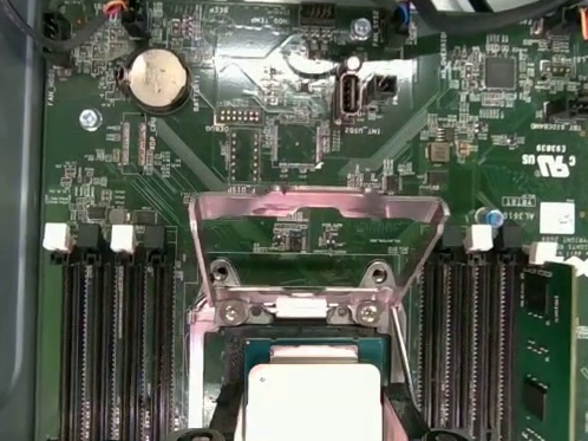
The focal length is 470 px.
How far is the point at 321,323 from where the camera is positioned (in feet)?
0.53

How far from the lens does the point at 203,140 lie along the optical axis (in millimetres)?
163

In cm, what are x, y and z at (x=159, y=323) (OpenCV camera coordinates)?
(-4.6, 3.5, 16.1)

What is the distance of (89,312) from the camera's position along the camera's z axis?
0.520 ft

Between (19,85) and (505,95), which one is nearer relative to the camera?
(19,85)

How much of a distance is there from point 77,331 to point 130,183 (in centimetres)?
5.3

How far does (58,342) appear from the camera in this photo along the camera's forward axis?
0.16m

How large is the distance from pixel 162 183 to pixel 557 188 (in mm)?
143

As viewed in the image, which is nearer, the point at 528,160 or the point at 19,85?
the point at 19,85

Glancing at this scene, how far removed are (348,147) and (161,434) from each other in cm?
11.9

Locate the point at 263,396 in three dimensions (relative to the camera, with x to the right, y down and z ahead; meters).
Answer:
(-0.009, 0.055, 0.148)

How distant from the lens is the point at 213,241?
0.16 metres

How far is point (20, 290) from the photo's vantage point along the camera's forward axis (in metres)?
0.15

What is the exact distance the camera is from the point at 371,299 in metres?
0.16

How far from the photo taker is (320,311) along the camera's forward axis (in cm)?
16.0

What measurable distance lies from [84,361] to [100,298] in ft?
0.07
